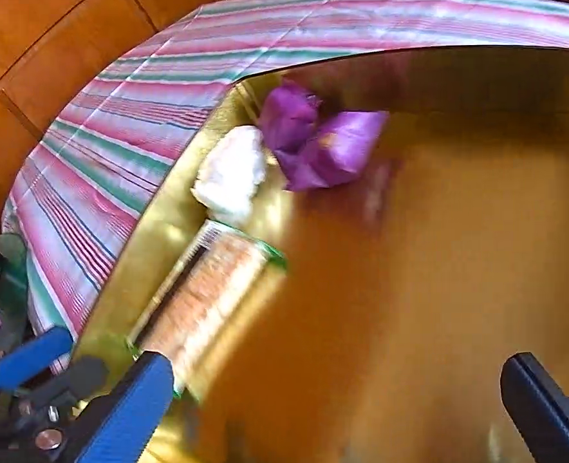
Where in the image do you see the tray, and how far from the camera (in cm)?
[434, 304], 18.1 cm

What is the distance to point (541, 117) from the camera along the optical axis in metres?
0.209

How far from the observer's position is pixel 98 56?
78.4 cm

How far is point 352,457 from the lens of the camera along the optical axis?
0.157 m

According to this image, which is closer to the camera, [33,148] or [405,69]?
[405,69]

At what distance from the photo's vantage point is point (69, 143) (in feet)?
1.877

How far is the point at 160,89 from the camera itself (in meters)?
0.506

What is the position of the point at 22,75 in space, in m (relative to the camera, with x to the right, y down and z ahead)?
(-0.571, -0.327, 0.663)

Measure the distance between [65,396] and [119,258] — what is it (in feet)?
0.333

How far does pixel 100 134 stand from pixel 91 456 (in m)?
0.541

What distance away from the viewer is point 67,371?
14.7cm

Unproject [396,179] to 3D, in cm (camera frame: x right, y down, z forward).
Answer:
(6.8, -3.2, 23.5)

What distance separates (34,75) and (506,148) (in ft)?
2.880

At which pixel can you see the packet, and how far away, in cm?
(208, 297), 21.3 cm

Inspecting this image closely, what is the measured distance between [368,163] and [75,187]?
1.247ft

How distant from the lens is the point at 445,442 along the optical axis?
142 mm

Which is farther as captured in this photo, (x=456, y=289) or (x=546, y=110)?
(x=546, y=110)

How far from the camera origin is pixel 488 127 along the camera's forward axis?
224mm

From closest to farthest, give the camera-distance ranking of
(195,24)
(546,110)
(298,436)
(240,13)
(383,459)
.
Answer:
(383,459)
(298,436)
(546,110)
(240,13)
(195,24)

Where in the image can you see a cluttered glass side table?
(13, 290)
